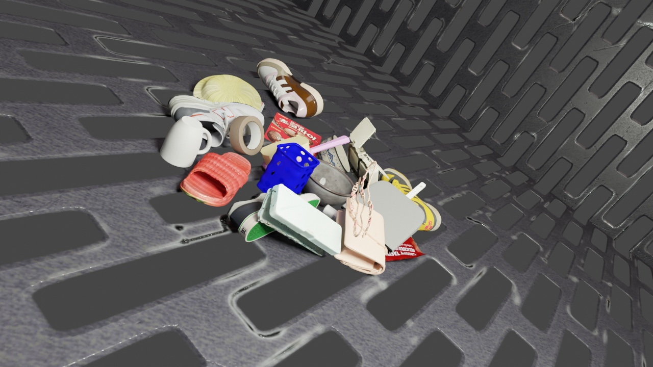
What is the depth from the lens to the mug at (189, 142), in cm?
98.2
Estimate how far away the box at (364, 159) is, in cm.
132.1
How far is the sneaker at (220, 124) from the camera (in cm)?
112.4
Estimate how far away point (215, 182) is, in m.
0.952
